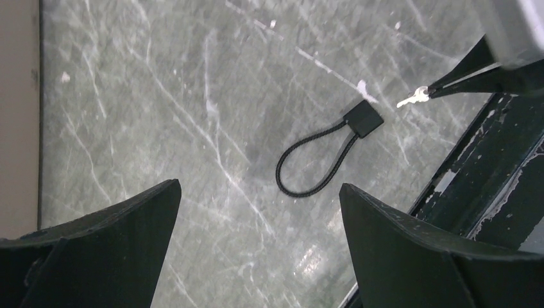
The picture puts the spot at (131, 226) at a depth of 9.8 cm.
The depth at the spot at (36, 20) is 32.0 cm.
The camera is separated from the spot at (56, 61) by 33.3 cm.
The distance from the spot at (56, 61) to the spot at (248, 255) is 33.2 cm.
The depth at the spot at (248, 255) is 33.7 cm.
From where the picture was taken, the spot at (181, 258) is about 34.1 cm away.
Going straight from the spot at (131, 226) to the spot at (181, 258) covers 27.0 cm.
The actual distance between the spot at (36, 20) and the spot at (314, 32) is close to 32.4 cm.
